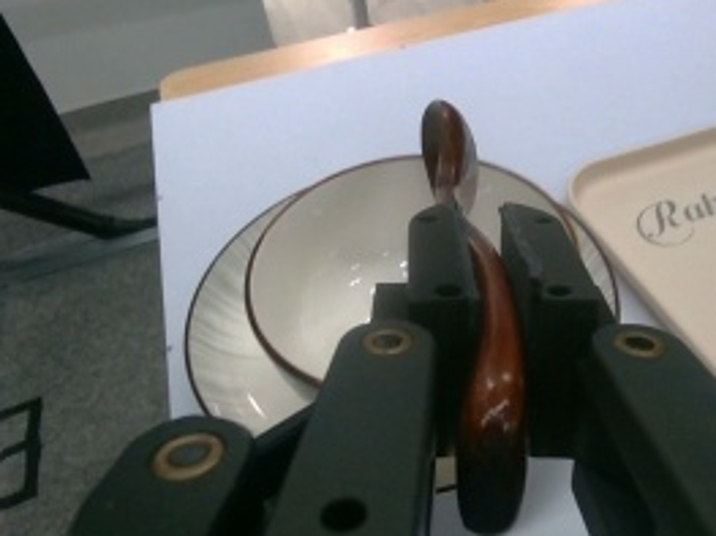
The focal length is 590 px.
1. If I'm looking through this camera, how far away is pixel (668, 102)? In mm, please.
Approx. 379 millimeters.
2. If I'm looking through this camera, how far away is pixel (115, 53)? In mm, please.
Approx. 1723 millimeters.
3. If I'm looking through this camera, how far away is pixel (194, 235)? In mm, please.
Approx. 354 millimeters.
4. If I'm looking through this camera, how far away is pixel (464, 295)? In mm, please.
Approx. 84 millimeters.
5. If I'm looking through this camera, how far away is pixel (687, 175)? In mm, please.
Approx. 319 millimeters.
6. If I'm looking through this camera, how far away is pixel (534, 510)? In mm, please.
Approx. 209 millimeters.
